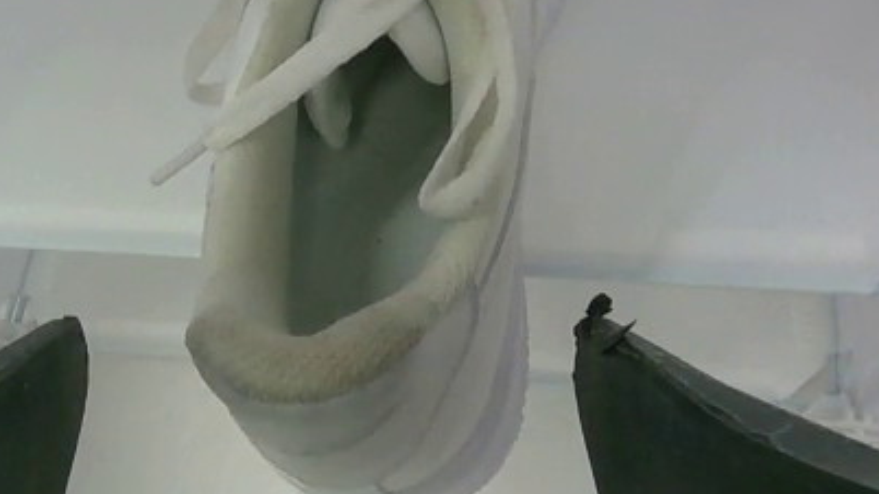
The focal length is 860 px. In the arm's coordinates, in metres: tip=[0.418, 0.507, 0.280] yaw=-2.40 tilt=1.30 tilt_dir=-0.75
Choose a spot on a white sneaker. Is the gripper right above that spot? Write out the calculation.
White sneaker: pixel (355, 331)
Going straight down, the gripper lands at: (328, 330)
Offset right in the image ≈ 0.006 m
Offset up in the image ≈ -0.001 m
Image right, in the arm's axes = (cos(yaw), sin(yaw)) = (cos(-2.40), sin(-2.40)) = (-0.737, -0.675)
Image up, in the arm's axes = (-sin(yaw), cos(yaw)) = (0.675, -0.737)
Move = offset right × image right + offset up × image up = 0.006 × (-0.737, -0.675) + (-0.001) × (0.675, -0.737) = (-0.005, -0.003) m
Target = tip + move = (0.418, 0.507) + (-0.005, -0.003) = (0.413, 0.504) m
Length of the move = √((-0.005)² + (-0.003)²) = 0.006 m
Lined up (within 0.02 m)? 0.006 < 0.02, so yes
